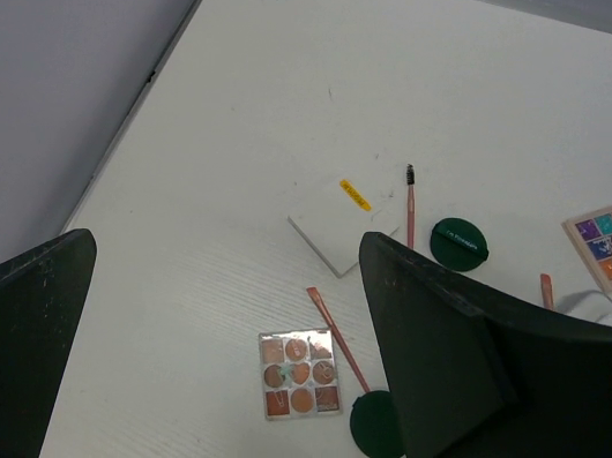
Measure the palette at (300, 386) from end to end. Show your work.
True size ≈ 6.8 cm
Endpoints: (295, 332), (303, 417)
Size in pixels = √((303 − 295)² + (417 − 332)²) = 85 px
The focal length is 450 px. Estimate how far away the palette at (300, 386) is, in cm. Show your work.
Depth = focal length × true size / size in pixels = 450 × 6.8 / 85 = 36.0 cm
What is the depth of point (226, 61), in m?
0.53
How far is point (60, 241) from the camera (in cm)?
12.8
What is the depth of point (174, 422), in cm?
38.0
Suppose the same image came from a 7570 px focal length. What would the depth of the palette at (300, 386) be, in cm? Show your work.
Depth = focal length × true size / size in pixels = 7570 × 6.8 / 85 = 605.6 cm
